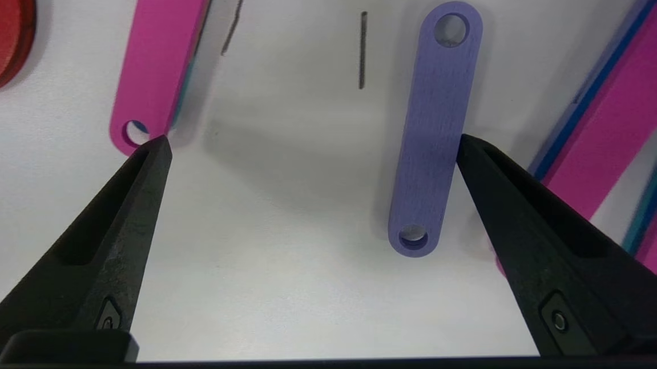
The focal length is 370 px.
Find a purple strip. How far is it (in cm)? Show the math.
Location: (435, 130)
Endpoints: (406, 256), (457, 1)
Size in pixels = √((457 − 406)² + (256 − 1)²) = 260 px
True size ≈ 9.0 cm
Distance = focal length × true size ÷ size in pixels = 370 × 9.0 ÷ 260 = 12.8 cm
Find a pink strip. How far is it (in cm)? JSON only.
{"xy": [166, 50], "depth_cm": 11.9}
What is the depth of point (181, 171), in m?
0.142
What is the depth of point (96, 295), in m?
0.070
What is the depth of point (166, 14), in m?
0.116
